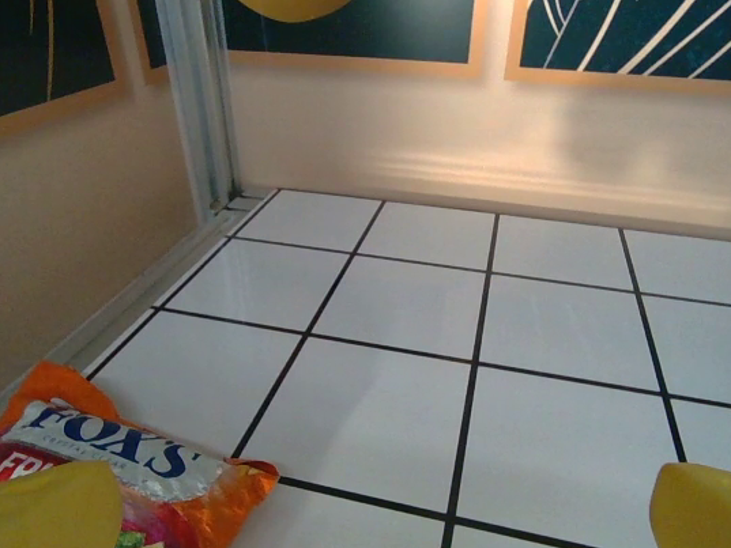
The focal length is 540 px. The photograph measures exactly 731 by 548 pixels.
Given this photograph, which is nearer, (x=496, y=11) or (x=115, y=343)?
(x=115, y=343)

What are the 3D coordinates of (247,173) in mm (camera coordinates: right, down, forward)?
(-118, -100, 545)

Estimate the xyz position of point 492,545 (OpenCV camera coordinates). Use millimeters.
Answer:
(49, 107, 205)

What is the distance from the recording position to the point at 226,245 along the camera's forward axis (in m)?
0.41

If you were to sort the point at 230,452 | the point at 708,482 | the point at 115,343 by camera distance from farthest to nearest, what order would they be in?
1. the point at 115,343
2. the point at 230,452
3. the point at 708,482

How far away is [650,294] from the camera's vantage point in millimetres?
354

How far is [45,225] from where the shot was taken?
354 millimetres

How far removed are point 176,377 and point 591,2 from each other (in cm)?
39.1

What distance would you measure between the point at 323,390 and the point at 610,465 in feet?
0.46

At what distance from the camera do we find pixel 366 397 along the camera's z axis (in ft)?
0.90

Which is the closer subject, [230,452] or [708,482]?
[708,482]

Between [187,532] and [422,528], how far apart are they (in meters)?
0.09

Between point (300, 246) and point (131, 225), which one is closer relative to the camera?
point (300, 246)

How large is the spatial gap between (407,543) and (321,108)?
388 millimetres

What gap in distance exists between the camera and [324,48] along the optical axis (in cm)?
46.8

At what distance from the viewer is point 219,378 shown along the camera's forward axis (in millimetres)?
287

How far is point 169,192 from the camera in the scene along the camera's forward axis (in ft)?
1.59

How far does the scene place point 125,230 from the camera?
431 mm

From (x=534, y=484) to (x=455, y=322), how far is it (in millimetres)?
119

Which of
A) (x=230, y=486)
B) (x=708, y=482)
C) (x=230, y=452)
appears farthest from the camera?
(x=230, y=452)

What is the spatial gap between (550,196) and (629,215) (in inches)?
2.72

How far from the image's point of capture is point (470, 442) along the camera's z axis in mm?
249

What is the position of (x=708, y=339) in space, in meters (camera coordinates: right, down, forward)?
(0.205, 0.039, 0.314)
